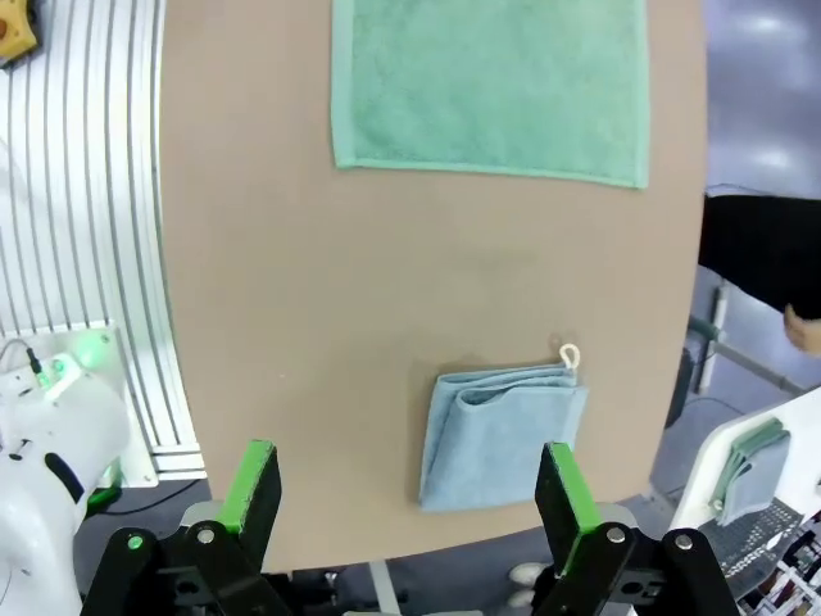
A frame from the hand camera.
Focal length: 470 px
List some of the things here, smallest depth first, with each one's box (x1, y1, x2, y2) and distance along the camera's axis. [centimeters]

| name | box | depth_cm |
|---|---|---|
| green towel | [331, 0, 649, 187] | 40.6 |
| folded blue towel | [419, 364, 588, 511] | 47.8 |
| folded green cloth | [711, 418, 790, 526] | 66.5 |

